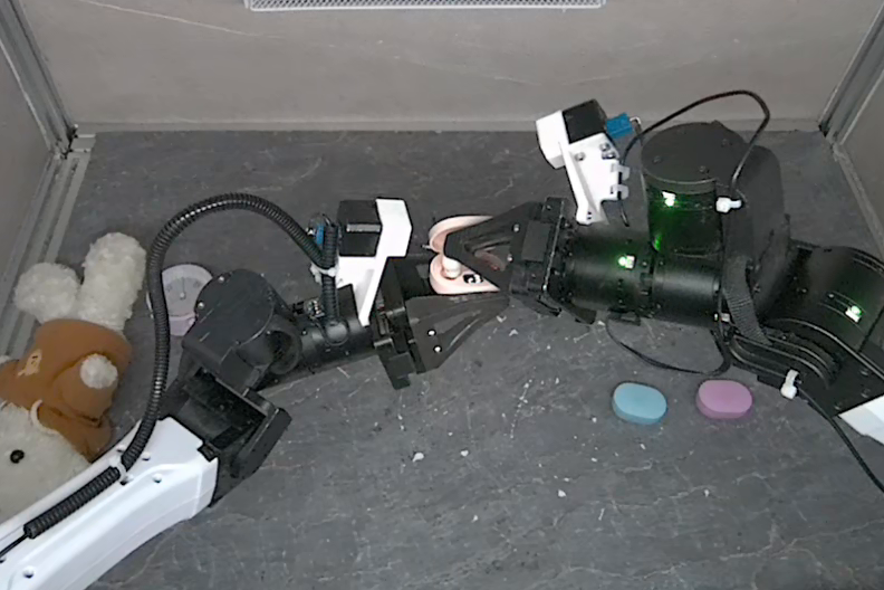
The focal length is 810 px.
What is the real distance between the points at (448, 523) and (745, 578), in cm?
30.6
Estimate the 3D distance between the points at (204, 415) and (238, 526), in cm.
34.1
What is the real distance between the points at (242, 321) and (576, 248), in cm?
22.5
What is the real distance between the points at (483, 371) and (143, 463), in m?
0.52
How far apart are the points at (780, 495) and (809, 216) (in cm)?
41.9
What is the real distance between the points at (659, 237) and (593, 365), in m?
0.56
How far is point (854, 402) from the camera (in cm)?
43.2
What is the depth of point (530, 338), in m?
1.01
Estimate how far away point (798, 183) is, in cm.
117.6
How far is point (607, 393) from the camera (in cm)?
94.3
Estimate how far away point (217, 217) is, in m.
0.48
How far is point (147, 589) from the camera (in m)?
0.82
